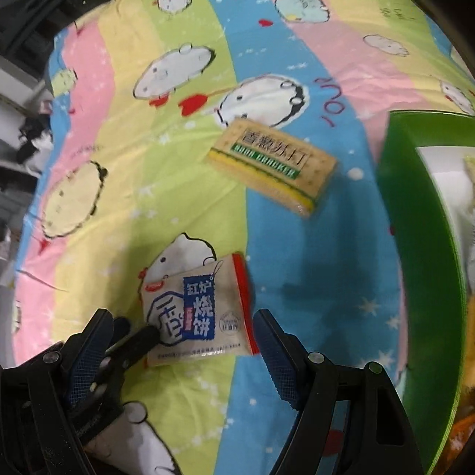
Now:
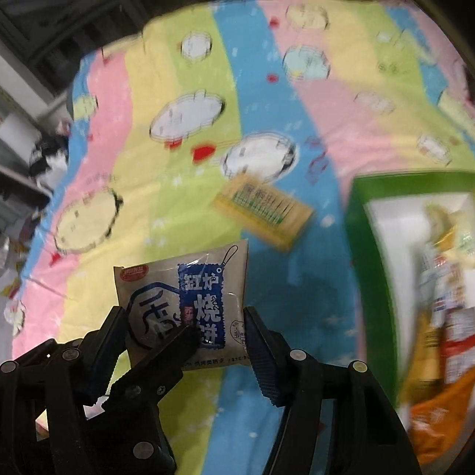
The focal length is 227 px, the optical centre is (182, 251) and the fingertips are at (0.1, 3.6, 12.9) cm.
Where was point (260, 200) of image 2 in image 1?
[267, 149]
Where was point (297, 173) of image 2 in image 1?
[310, 116]
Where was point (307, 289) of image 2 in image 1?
[337, 265]
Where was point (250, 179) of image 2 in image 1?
[252, 124]
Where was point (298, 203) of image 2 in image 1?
[317, 151]
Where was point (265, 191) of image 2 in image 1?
[273, 137]
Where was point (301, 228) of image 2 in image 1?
[324, 183]
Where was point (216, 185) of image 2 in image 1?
[211, 136]
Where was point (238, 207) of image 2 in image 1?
[240, 159]
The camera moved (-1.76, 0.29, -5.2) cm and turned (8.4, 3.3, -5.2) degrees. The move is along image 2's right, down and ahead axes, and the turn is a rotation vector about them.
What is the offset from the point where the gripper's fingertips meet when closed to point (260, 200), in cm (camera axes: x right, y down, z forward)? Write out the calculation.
Same point in image 1: (267, 149)
Lens distortion: too large to triangulate
Depth by eye: about 22.5 cm
Right of the camera: about 8.2 cm
Down from the camera: about -5.3 cm
Offset = (right, down, depth) - fingertips = (8.2, -5.3, 22.5) - (0.1, 3.6, 12.9) = (8.1, -8.9, 9.6) cm
Would closing now pinch that exact spot? no
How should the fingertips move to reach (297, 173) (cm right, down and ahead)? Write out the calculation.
Same point in image 1: (310, 116)
Lens distortion: too large to triangulate
Depth by eye: about 24.2 cm
Right of the camera: about 14.2 cm
Down from the camera: about -9.6 cm
Offset = (right, down, depth) - fingertips = (14.2, -9.6, 24.2) - (0.1, 3.6, 12.9) = (14.1, -13.2, 11.3) cm
Would closing now pinch that exact spot? no
